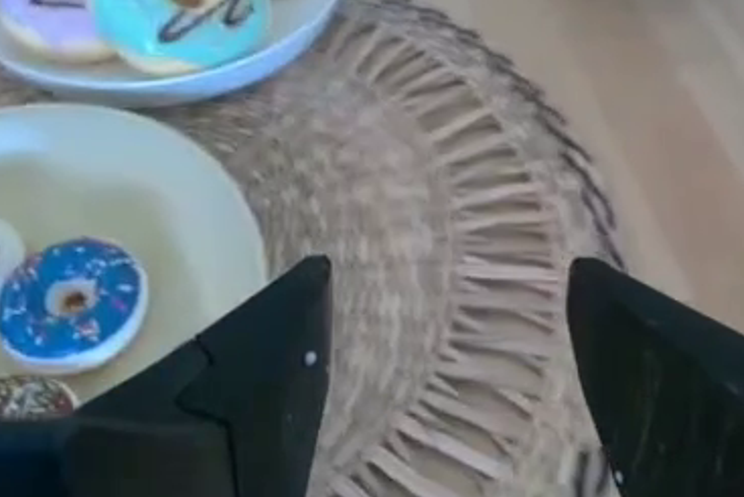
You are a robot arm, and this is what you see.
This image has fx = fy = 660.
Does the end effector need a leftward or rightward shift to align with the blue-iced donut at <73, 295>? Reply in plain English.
Should be left.
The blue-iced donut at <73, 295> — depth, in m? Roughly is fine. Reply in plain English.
Its depth is about 0.22m.
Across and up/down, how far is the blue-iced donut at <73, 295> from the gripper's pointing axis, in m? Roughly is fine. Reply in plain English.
Move 0.11m to the left and 0.05m down.
